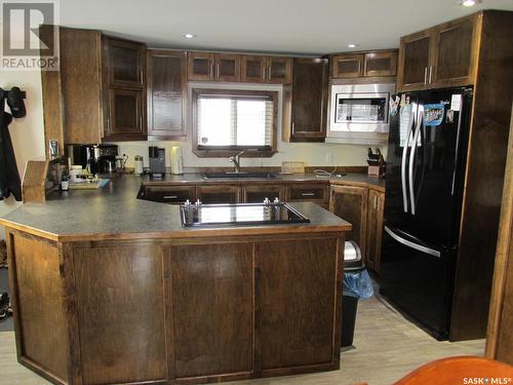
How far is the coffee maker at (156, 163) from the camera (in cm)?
439.8
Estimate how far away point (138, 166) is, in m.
4.531
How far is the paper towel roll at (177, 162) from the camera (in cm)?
453.5
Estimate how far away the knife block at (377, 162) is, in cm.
478.5
